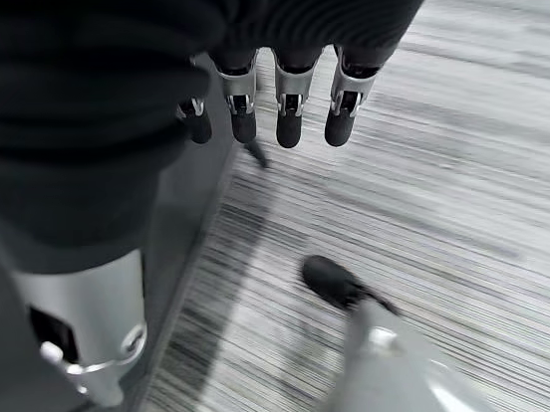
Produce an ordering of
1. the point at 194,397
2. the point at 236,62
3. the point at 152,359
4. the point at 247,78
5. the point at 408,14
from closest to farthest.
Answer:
the point at 408,14, the point at 236,62, the point at 247,78, the point at 152,359, the point at 194,397

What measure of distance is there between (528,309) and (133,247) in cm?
61.9

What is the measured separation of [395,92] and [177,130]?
2.070ft

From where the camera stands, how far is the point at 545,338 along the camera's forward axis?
0.488 meters

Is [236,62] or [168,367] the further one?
[168,367]

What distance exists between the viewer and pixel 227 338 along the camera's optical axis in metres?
0.579

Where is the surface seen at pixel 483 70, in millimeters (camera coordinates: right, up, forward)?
(379, 247, 594)

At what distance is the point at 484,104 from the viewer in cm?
58.0

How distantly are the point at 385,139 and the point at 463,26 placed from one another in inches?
10.46

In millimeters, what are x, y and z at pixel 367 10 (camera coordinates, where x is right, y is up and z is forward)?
(20, 42, 69)

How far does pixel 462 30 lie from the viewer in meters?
0.619

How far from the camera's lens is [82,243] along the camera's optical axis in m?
0.073

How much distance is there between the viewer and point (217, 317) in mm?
591

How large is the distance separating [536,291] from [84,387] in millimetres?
625

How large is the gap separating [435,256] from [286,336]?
292 millimetres

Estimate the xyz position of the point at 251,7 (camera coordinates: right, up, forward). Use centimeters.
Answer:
(-0.5, 3.9, 6.3)

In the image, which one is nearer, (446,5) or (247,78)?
(247,78)

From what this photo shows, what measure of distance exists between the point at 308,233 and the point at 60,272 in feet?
1.742

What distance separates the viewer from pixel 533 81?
57.2cm

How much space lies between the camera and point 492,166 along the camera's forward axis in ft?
1.820

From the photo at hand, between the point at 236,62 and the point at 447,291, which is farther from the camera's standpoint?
the point at 447,291

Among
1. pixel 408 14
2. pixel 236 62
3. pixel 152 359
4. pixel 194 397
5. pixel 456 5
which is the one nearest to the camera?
pixel 408 14

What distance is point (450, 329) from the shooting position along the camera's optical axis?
0.515 meters
